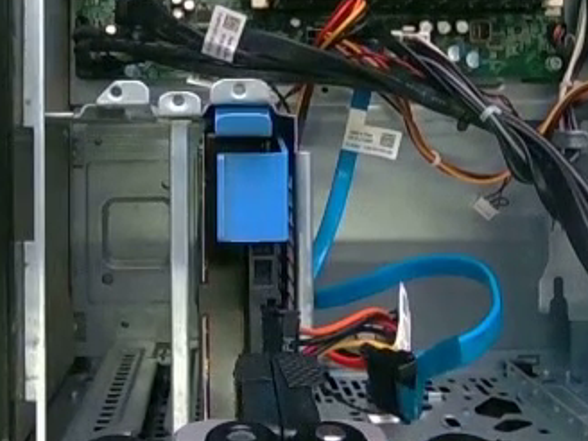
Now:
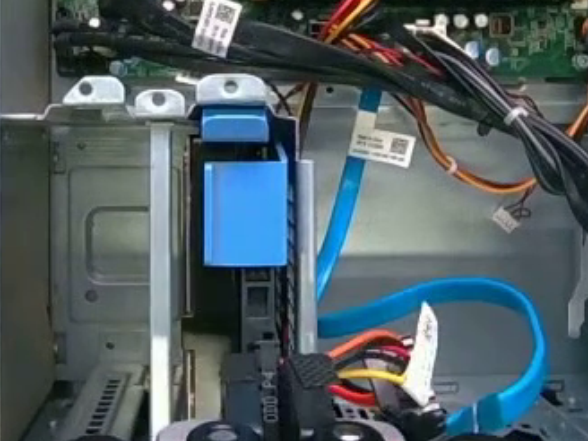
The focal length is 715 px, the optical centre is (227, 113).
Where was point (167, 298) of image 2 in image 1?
[185, 278]
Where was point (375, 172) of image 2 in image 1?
[366, 164]
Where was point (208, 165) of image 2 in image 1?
[220, 157]
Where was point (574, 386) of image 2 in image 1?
[548, 360]
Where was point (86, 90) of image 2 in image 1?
[117, 92]
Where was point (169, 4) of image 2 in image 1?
[178, 12]
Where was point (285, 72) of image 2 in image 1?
[285, 75]
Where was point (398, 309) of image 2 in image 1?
[386, 281]
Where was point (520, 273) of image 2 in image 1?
[499, 257]
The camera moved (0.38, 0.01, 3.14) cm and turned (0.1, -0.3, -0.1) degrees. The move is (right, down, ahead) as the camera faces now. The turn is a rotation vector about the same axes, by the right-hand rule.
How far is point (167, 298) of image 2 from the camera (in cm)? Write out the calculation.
Same point in image 1: (185, 278)
Lens distortion: small
With the camera's turn undone = (185, 278) rotated by (-0.1, 0.3, 0.1) degrees = (188, 279)
Parallax in x = 188 - 167 = 21 px
Pixels from centre = 188 - 227 = -39 px
Depth = (focal length · move right - pixels from centre · move ahead) / parallax = (715 · 0.38 - (-39) · 3.14) / 21 = (271.7 - (-122.46)) / 21 = 394.16 / 21 = 18.8 cm
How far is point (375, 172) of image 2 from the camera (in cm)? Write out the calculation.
Same point in image 1: (366, 164)
Lens distortion: small
With the camera's turn undone = (366, 164) rotated by (-0.1, 0.3, 0.1) degrees = (370, 166)
Parallax in y = 166 - 172 = -6 px, too small to triangulate
Depth ≈ 33.6 cm
